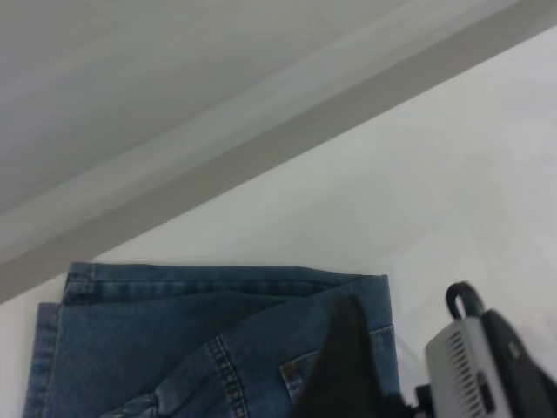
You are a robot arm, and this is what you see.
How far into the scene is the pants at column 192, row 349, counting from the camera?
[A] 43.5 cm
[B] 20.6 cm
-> [A] 43.5 cm
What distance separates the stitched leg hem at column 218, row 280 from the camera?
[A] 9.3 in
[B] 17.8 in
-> [B] 17.8 in
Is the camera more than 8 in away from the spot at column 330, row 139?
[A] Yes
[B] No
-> [A] Yes
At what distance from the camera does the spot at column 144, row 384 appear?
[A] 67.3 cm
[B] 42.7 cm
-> [B] 42.7 cm
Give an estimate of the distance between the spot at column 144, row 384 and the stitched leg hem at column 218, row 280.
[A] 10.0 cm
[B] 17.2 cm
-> [A] 10.0 cm
